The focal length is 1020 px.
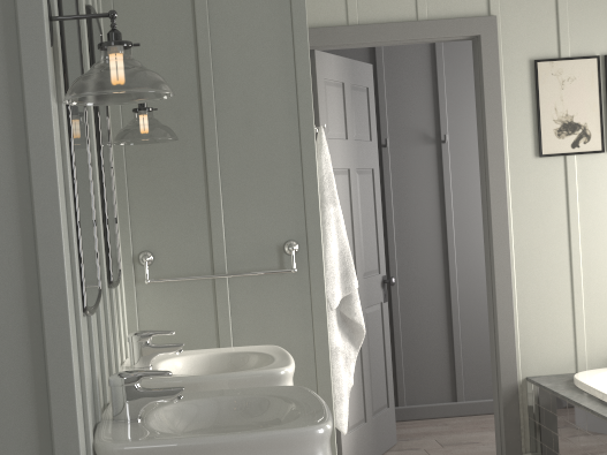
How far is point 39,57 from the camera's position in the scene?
1.98 m

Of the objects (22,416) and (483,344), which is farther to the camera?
(483,344)

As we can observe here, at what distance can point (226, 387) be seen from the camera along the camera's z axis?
301cm

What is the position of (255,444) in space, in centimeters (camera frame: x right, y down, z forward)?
(-11, 47, 220)

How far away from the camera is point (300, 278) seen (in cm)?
384

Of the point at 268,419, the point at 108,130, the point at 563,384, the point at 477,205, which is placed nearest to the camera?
the point at 268,419

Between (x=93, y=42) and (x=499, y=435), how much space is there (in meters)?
2.99

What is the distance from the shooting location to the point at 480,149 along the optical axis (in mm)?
5005

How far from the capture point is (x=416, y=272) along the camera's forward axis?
627 centimetres

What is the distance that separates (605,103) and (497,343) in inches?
49.7

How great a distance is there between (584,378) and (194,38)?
7.75ft

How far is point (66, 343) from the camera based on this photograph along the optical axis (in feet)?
6.54

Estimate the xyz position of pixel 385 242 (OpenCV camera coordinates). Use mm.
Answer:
(492, 93, 6242)

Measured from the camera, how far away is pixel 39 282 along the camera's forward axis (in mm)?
1984

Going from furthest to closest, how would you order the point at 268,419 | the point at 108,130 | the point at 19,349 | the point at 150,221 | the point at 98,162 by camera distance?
the point at 150,221 > the point at 108,130 > the point at 98,162 > the point at 268,419 > the point at 19,349

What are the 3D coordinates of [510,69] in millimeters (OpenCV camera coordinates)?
(980, -747, 4962)

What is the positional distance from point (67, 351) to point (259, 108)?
6.44ft

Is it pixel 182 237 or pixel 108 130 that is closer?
pixel 108 130

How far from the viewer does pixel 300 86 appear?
381cm

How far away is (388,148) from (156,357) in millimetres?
3261

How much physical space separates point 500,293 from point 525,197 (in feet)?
1.56

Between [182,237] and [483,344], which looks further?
[483,344]

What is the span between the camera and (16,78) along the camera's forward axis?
198 cm
